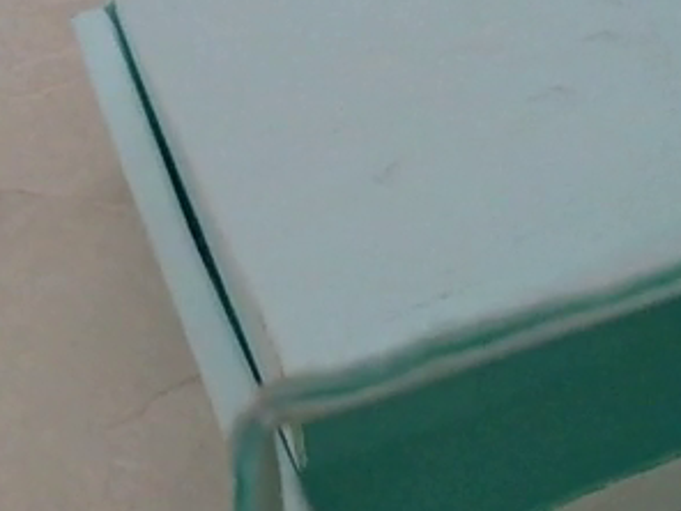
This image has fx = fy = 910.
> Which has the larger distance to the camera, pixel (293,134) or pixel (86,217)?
Pixel (86,217) is the more distant one.
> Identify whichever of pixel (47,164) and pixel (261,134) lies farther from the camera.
pixel (47,164)
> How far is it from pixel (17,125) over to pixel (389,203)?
About 11.8 centimetres apart.
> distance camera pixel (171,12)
Around 13.3 centimetres.
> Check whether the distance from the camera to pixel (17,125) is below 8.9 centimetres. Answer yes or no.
No
